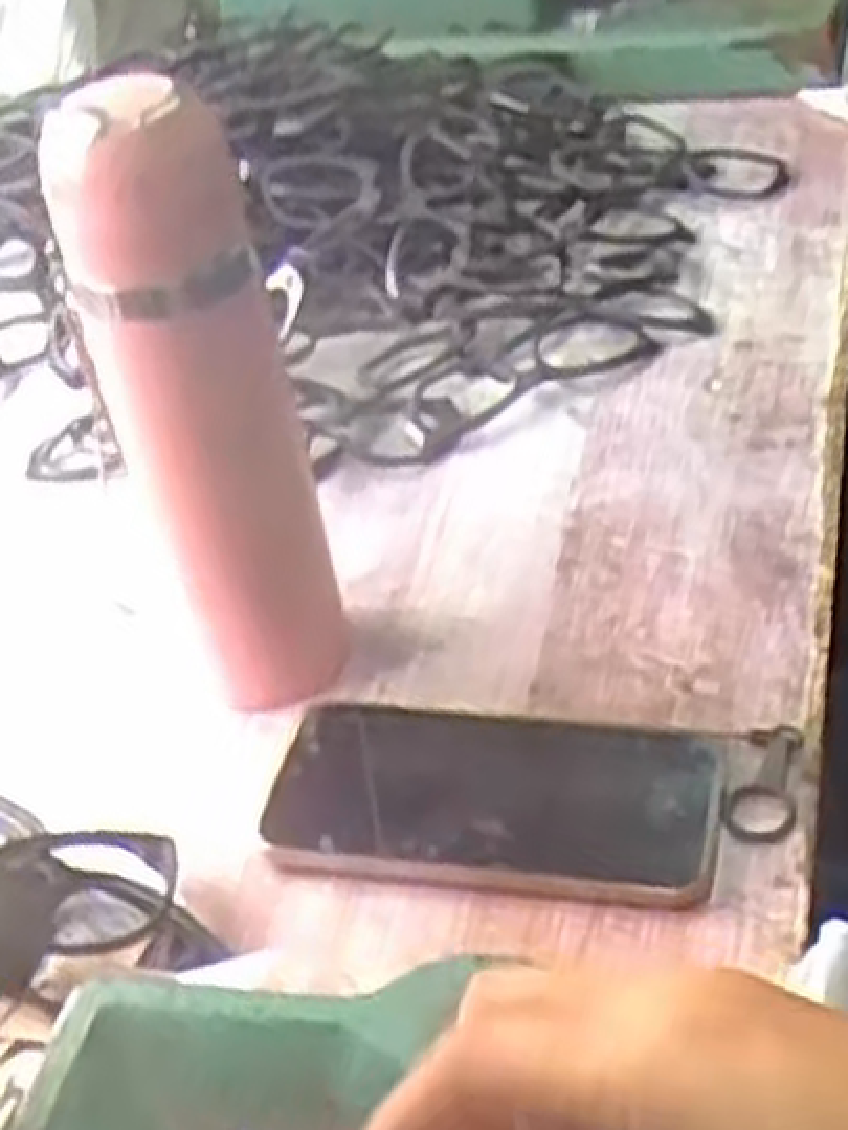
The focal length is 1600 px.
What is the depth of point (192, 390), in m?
0.546
